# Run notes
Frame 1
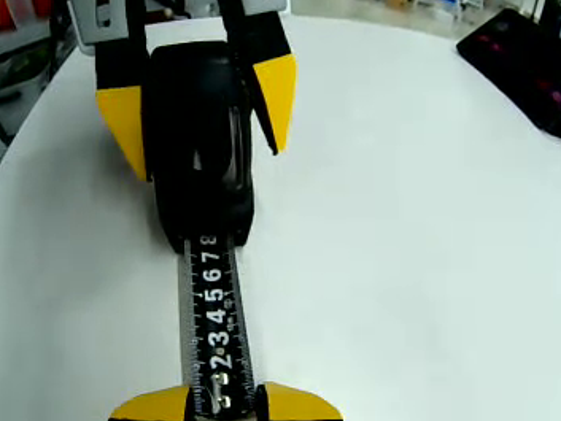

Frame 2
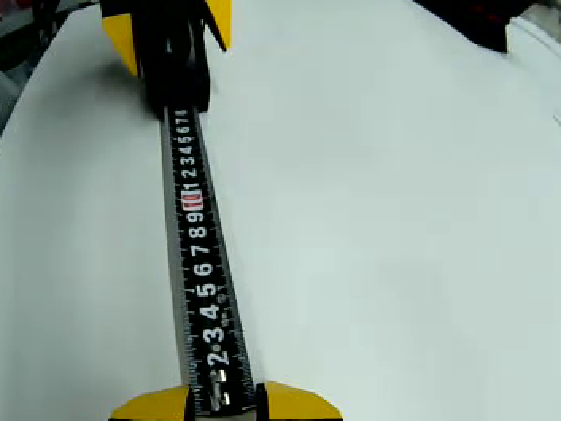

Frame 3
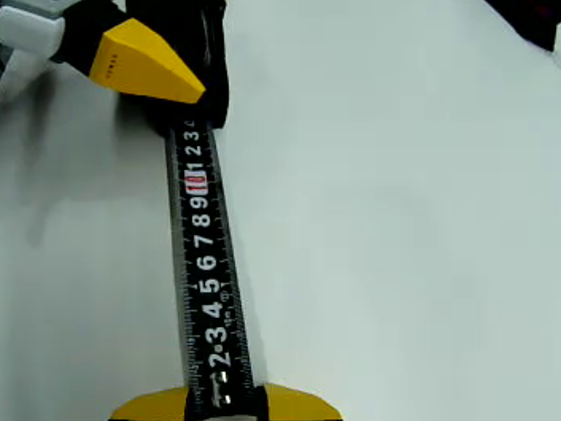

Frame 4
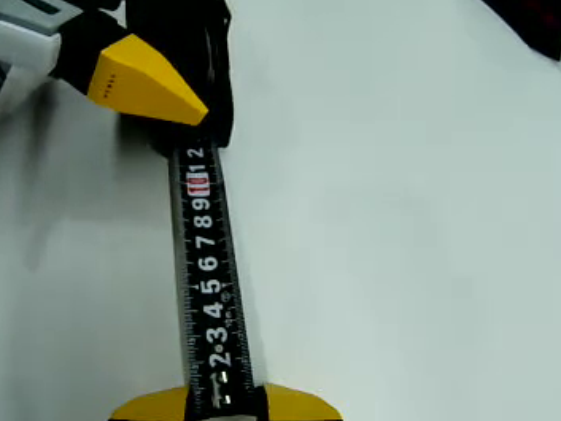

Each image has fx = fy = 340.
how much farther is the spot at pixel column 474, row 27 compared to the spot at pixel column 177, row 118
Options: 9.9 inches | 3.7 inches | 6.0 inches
6.0 inches
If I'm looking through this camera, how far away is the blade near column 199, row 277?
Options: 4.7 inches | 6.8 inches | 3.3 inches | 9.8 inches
4.7 inches
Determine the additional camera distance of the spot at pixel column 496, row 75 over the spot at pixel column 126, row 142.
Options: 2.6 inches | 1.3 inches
2.6 inches
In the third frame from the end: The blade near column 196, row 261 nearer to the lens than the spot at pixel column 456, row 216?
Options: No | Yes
Yes
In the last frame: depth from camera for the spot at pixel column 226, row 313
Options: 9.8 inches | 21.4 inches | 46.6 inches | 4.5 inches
4.5 inches
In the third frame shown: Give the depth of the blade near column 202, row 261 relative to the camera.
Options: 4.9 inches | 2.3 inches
4.9 inches
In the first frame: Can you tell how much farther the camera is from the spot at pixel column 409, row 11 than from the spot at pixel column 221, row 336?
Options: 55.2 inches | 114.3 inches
114.3 inches
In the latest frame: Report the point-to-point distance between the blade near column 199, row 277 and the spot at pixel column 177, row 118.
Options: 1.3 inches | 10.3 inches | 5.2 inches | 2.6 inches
2.6 inches
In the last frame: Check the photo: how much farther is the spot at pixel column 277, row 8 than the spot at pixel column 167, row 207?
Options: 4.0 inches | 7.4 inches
4.0 inches
